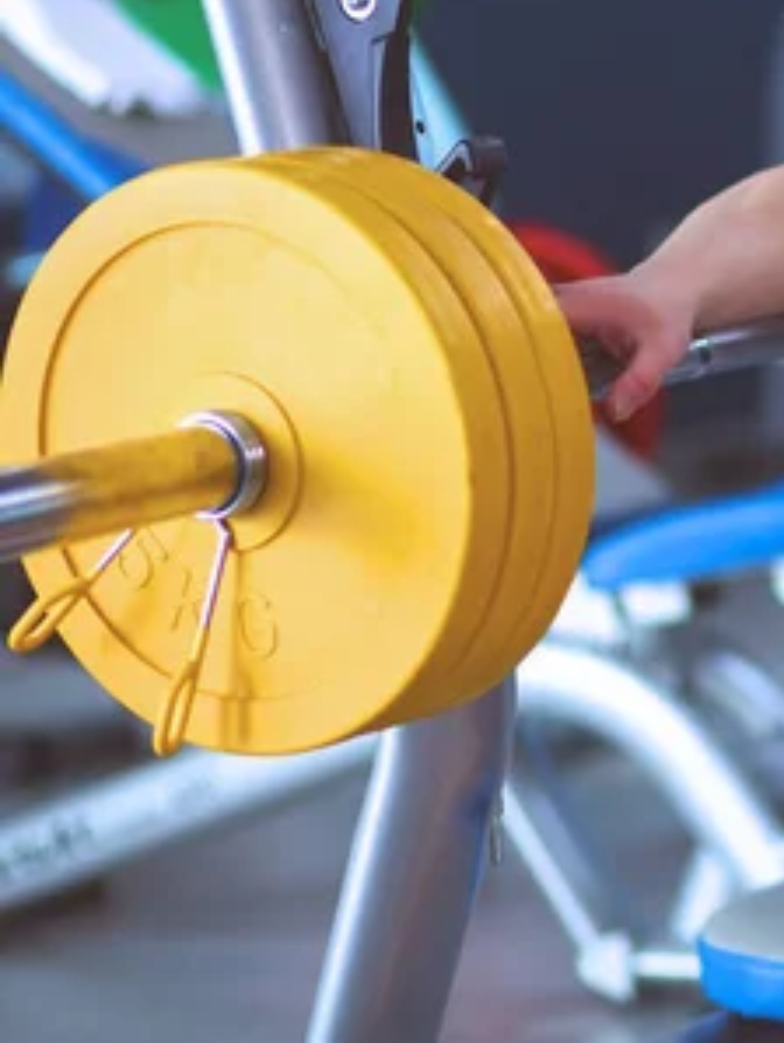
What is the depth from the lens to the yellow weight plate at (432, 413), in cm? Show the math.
Opposite edges: (342, 146), (328, 745)
Actual size across the view ~ 33.1 cm
Size in the image = sqrt((342 - 328)**2 + (745 - 146)**2) = 599 px
Focal length ~ 4730 px
Distance = focal length * actual size / size in the image = 4730 * 33.1 / 599 = 261.4 cm
